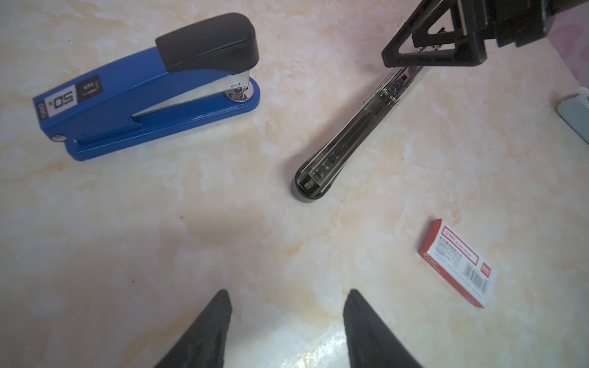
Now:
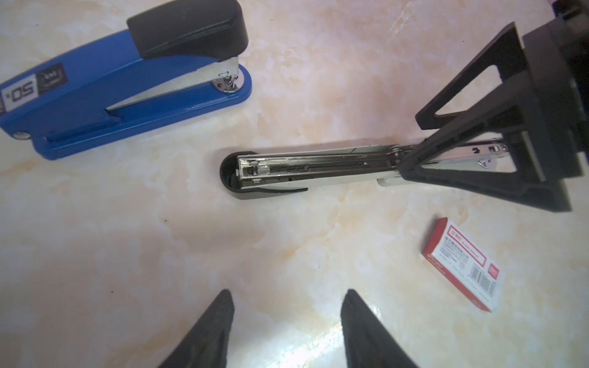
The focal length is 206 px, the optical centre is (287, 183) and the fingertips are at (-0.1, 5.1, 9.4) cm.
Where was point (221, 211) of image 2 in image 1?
[232, 210]
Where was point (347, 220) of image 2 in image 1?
[348, 220]
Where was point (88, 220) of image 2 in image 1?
[111, 216]
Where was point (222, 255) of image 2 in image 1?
[232, 250]
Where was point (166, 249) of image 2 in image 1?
[182, 244]
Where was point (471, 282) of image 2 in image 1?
[465, 279]
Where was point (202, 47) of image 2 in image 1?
[219, 62]
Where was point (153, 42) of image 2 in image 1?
[178, 58]
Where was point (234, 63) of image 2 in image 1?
[245, 76]
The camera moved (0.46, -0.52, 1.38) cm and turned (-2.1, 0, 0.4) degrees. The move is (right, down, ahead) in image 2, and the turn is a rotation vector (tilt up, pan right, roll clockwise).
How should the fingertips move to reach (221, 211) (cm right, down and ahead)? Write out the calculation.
Same point in image 1: (232, 210)
Lens distortion: small
Without the rotation = (232, 210) rotated by (2.1, 0, -0.4) degrees = (232, 203)
Shift in x = 232 - 221 = 11 px
Pixels from centre = 232 - 287 = -55 px
Depth = (focal length × move right - pixels from centre × move ahead) / shift = (206 × 0.46 - (-55) × 1.38) / 11 = (94.76 - (-75.9)) / 11 = 170.66 / 11 = 15.5 cm
Right of the camera = (x - centre x) × depth / focal length = (221 - 287) × 15.5 / 206 = -5.0 cm
Down from the camera = (y - centre y) × depth / focal length = (211 - 183) × 15.5 / 206 = 2.1 cm
From the fingertips = (right, down, depth) - fingertips = (-5.0, 2.1, 15.5) - (-0.1, 5.1, 9.4) = (-4.9, -3.0, 6.1) cm
Between the fingers? no
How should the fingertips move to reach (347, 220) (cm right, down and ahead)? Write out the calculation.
Same point in image 1: (348, 220)
Lens distortion: small
Without the rotation = (348, 220) rotated by (2.1, 0, -0.4) degrees = (348, 212)
Shift in y = 212 - 220 = -8 px, too small to triangulate
Estimated depth ≈ 17.4 cm
Right of the camera ≈ 5.1 cm
Down from the camera ≈ 2.9 cm
From the fingertips = (right, down, depth) - fingertips = (5.1, 2.9, 17.4) - (-0.1, 5.1, 9.4) = (5.2, -2.2, 8.0) cm
Between the fingers? no
